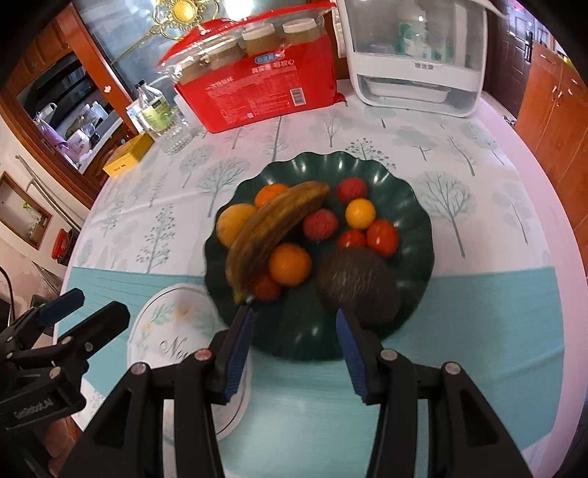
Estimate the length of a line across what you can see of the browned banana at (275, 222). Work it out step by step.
True size ≈ 12.4 cm
Edge pixels: (229, 284), (307, 181)
Size in the image = sqrt((307 - 229)^2 + (284 - 181)^2) = 129 px
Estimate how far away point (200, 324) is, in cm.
23.3
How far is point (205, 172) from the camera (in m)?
0.355
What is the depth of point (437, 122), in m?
0.291
